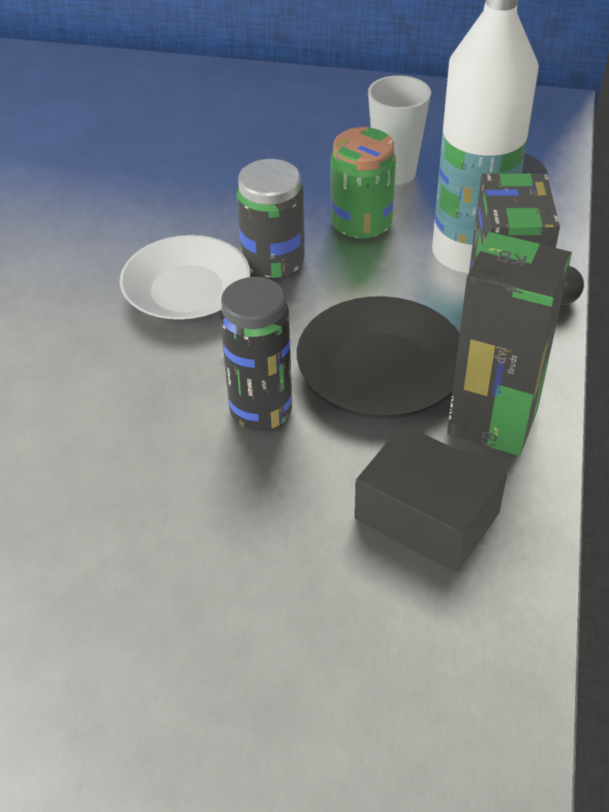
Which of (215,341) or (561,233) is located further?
(561,233)

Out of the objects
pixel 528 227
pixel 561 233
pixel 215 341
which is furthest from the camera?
pixel 561 233

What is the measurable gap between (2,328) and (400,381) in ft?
1.419

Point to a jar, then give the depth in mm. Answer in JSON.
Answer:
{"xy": [362, 182], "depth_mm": 1165}

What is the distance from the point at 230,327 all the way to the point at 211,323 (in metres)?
0.204

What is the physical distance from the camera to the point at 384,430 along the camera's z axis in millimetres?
1023

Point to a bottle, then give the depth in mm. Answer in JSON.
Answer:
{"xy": [481, 123], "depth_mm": 1045}

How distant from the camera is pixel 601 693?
161.0 cm

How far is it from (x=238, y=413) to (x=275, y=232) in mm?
229

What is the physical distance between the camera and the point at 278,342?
0.945m

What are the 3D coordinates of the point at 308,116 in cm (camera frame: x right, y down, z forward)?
(0.5, -39.1, 141.2)

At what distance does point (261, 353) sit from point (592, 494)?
110.2 centimetres

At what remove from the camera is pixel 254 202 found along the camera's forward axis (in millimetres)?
1111

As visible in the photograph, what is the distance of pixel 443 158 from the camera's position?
1.111 metres

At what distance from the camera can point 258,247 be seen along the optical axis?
1.146 m

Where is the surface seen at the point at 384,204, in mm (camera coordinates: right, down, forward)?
(91, -230, 1198)

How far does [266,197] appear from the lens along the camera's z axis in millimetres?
1099

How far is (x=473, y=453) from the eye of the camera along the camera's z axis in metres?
1.002

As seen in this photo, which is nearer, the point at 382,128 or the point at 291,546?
the point at 291,546
